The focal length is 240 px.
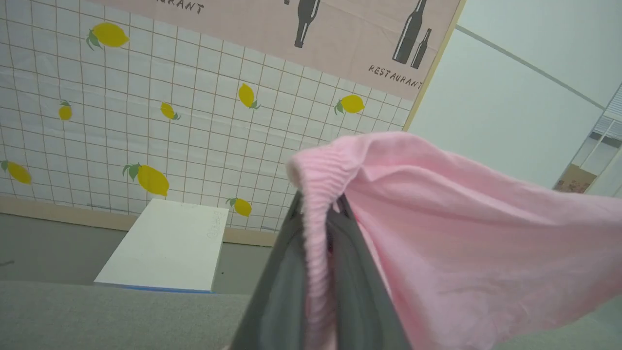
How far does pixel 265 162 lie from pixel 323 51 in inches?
13.06

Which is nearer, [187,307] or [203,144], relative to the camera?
[187,307]

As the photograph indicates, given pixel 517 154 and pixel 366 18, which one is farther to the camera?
pixel 517 154

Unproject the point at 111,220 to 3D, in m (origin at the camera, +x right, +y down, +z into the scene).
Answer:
(-0.594, 0.134, 0.690)

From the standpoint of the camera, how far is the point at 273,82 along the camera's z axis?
0.591 metres

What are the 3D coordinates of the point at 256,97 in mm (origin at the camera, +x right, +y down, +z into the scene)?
(-140, -199, 599)

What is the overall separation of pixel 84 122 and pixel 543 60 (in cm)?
152.6

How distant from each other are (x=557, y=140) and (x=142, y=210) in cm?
175.1

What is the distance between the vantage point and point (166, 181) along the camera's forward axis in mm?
662

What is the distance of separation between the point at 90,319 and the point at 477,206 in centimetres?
34.0

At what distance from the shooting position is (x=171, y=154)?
2.061 feet

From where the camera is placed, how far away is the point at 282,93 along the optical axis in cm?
60.8

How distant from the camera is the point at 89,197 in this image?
2.114 feet

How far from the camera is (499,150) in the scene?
105.3cm

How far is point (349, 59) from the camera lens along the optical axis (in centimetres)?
60.0

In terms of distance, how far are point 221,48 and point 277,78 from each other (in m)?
0.143

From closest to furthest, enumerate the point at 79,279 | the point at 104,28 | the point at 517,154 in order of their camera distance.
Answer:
the point at 104,28 → the point at 79,279 → the point at 517,154

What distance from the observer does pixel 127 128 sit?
22.70 inches

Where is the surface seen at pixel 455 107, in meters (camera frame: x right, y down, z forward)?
(0.553, -0.258, 0.904)

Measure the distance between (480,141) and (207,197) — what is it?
43.20 inches

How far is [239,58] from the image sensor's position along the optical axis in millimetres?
550

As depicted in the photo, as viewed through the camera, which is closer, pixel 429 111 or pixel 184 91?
pixel 184 91

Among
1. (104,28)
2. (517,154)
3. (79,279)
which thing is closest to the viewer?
(104,28)
